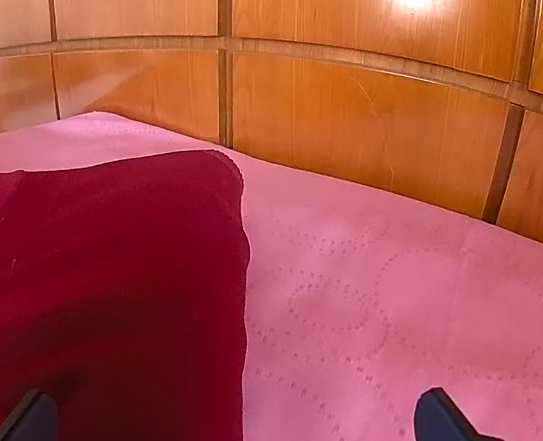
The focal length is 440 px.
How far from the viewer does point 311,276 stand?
1.101 feet

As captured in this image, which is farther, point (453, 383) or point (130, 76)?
point (130, 76)

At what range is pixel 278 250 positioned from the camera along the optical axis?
36.5 cm

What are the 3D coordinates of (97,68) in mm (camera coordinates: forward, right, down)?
(665, -284, -263)

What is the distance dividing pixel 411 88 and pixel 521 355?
0.329m

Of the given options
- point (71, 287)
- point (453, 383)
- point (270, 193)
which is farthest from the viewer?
point (270, 193)

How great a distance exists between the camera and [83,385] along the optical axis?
14.3cm

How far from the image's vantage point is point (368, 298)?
31.6 cm

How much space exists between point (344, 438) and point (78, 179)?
0.238 metres

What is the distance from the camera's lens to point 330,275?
34.0cm

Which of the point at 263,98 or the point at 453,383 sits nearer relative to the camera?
the point at 453,383

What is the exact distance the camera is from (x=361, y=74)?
1.645 feet

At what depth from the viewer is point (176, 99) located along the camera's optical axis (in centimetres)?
62.4

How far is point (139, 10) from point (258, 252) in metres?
0.451

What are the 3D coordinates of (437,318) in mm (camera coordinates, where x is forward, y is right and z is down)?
(298, 122, 69)

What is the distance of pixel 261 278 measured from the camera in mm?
327

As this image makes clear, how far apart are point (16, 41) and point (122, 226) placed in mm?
770

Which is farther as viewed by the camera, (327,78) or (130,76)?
(130,76)

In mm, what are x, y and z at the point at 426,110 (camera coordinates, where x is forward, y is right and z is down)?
(483, 183, -131)

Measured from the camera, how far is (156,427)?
14.6cm

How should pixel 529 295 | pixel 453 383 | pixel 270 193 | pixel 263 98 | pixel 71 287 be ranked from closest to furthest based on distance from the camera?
pixel 71 287 → pixel 453 383 → pixel 529 295 → pixel 270 193 → pixel 263 98

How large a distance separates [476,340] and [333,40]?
1.231 feet

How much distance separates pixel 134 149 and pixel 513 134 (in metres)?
0.476
